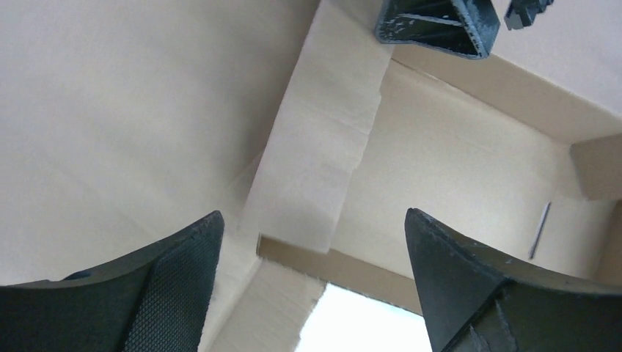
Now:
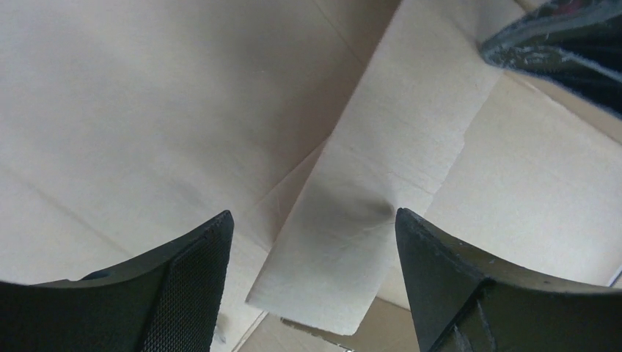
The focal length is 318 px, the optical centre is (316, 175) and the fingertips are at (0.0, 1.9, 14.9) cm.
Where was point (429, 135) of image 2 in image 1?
[353, 91]
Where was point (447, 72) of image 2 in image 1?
[355, 48]
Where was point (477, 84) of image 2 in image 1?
[378, 56]
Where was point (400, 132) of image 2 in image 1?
[331, 90]
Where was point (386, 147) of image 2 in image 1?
[324, 101]
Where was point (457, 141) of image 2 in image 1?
[375, 95]
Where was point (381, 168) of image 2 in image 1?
[324, 116]
